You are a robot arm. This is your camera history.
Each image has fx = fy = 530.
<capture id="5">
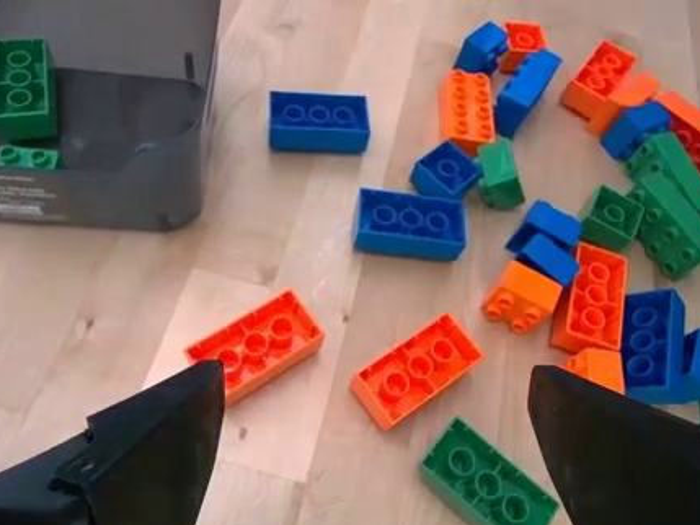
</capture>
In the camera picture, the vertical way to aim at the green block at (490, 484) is down.
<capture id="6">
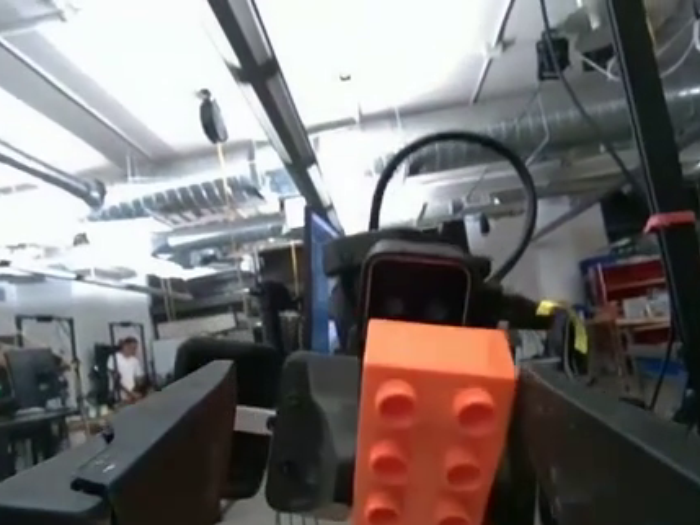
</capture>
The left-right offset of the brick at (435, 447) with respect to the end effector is 0.5 inches to the right.
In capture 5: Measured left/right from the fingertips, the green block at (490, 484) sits 2.6 inches to the right.
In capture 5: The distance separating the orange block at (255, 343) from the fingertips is 6.9 inches.
